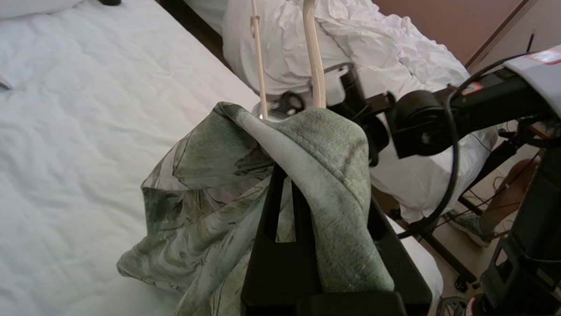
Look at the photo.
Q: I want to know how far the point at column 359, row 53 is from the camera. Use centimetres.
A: 116.3 centimetres
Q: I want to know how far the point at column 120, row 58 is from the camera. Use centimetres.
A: 71.7 centimetres
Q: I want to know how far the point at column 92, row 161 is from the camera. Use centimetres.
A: 52.0 centimetres
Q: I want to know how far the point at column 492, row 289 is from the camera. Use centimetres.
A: 49.0 centimetres
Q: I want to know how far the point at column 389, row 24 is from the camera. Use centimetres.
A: 142.6 centimetres
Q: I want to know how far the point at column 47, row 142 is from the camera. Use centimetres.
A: 51.4 centimetres
